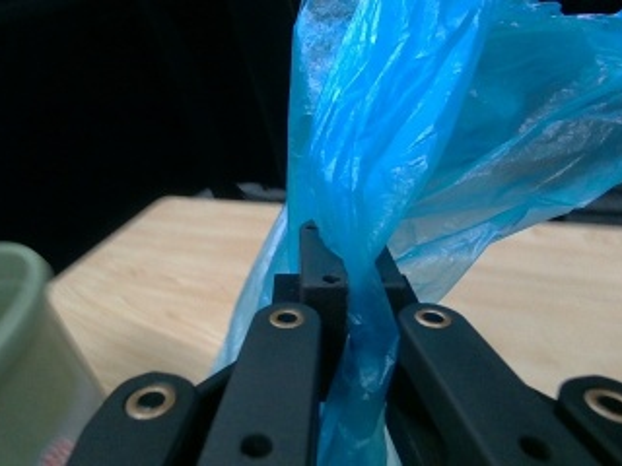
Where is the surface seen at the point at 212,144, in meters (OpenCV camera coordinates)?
(-0.377, -0.339, 1.602)

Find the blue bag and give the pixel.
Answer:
[387,175]

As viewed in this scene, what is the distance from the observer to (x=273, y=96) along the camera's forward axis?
4.822 feet

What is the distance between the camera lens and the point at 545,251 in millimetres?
446

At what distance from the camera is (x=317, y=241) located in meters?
0.097

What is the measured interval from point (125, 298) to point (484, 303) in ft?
1.478

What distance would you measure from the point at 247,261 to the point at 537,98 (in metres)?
0.468

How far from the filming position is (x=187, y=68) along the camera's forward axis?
147.2cm

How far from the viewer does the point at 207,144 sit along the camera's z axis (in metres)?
1.599

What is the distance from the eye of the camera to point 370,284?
8.7 centimetres

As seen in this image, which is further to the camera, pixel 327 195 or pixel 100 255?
pixel 100 255

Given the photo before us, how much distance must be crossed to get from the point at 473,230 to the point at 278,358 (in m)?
0.097

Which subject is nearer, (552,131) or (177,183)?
(552,131)

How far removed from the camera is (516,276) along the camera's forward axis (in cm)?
42.7

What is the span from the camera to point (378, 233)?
9.1cm

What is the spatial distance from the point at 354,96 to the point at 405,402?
71mm

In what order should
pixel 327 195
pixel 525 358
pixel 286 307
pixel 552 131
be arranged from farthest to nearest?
pixel 525 358
pixel 552 131
pixel 327 195
pixel 286 307

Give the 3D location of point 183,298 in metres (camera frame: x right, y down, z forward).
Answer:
(-0.163, 0.083, 0.535)
